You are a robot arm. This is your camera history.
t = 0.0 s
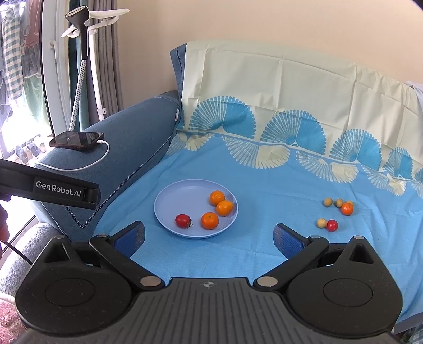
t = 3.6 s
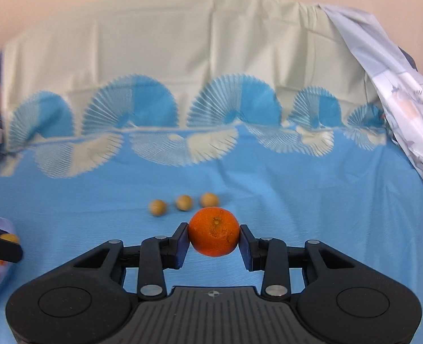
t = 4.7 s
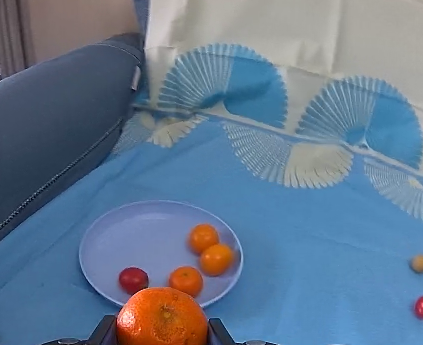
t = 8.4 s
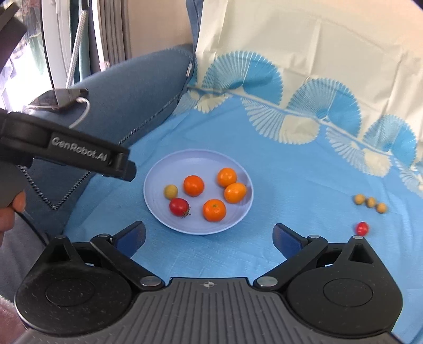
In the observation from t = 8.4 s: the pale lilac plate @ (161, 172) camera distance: 37.2 cm.
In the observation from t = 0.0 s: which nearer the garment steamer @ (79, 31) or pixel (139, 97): The garment steamer @ (79, 31).
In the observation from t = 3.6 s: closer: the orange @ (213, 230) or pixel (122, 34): The orange @ (213, 230).
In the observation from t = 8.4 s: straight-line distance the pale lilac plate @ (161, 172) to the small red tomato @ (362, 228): 41.5 cm.
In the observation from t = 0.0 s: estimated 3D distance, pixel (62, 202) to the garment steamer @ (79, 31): 86.4 cm.
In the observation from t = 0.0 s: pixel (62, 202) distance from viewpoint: 11.9 cm.
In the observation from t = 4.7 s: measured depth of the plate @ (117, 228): 47.2 cm.
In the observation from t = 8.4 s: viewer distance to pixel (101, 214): 30.3 cm.
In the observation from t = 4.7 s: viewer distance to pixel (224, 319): 37.5 cm.
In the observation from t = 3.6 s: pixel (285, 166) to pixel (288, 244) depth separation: 15.2 cm.
